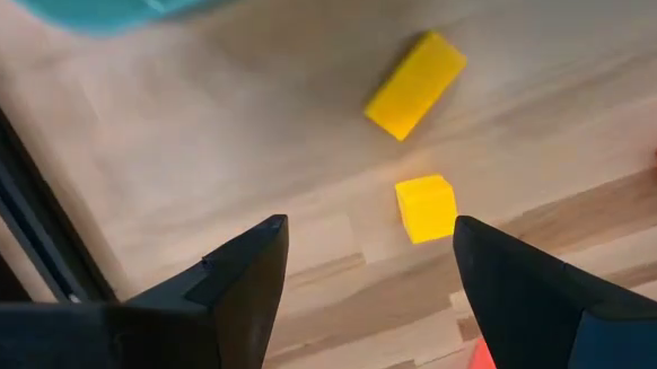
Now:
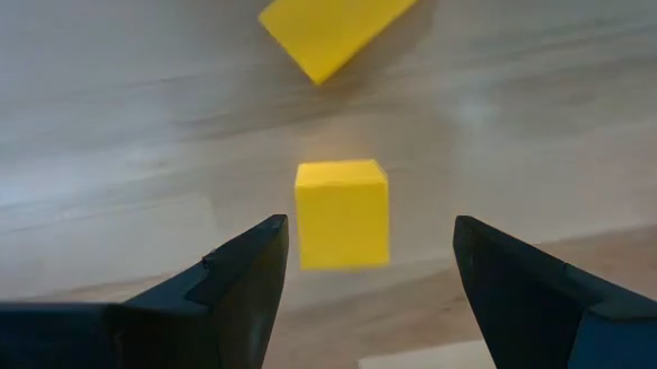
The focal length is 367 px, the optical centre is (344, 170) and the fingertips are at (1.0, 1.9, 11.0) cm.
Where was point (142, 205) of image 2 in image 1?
[307, 225]
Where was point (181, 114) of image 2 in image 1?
[324, 170]
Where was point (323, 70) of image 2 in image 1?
[403, 133]
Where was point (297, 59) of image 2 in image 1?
[388, 129]
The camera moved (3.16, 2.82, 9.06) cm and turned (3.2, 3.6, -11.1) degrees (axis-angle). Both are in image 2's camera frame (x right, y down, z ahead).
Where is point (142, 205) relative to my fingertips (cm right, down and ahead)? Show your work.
Same point in image 1: (307, 225)
Lens distortion: small
Without the rotation = (307, 225) rotated by (-3.2, -3.6, 11.1) degrees = (271, 236)
Disparity in x = 271 − 142 = 129 px
Pixels from centre = 271 − 344 = -73 px
Depth = (focal length × move right − pixels from centre × move ahead) ÷ disparity = (367 × 3.16 − (-73) × 9.06) ÷ 129 = (1159.72 − (-661.38)) ÷ 129 = 1821.1 ÷ 129 = 14.1 cm
Right of the camera = (x − centre x) × depth ÷ focal length = (142 − 344) × 14.1 ÷ 367 = -7.8 cm
Down from the camera = (y − centre y) × depth ÷ focal length = (205 − 170) × 14.1 ÷ 367 = 1.3 cm
From the fingertips = (right, down, depth) − fingertips = (-7.8, 1.3, 14.1) − (1.0, 1.9, 11.0) = (-8.8, -0.6, 3.1) cm
Between the fingers? no
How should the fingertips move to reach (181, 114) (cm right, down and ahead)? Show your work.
Same point in image 1: (324, 170)
Lens distortion: small
Without the rotation = (324, 170) rotated by (-3.2, -3.6, 11.1) degrees = (299, 184)
Disparity in x = 299 − 181 = 118 px
Pixels from centre = 299 − 344 = -45 px
Depth = (focal length × move right − pixels from centre × move ahead) ÷ disparity = (367 × 3.16 − (-45) × 9.06) ÷ 118 = (1159.72 − (-407.7)) ÷ 118 = 1567.42 ÷ 118 = 13.3 cm
Right of the camera = (x − centre x) × depth ÷ focal length = (181 − 344) × 13.3 ÷ 367 = -5.9 cm
Down from the camera = (y − centre y) × depth ÷ focal length = (114 − 170) × 13.3 ÷ 367 = -2.0 cm
From the fingertips = (right, down, depth) − fingertips = (-5.9, -2.0, 13.3) − (1.0, 1.9, 11.0) = (-6.9, -3.9, 2.3) cm
Between the fingers? no
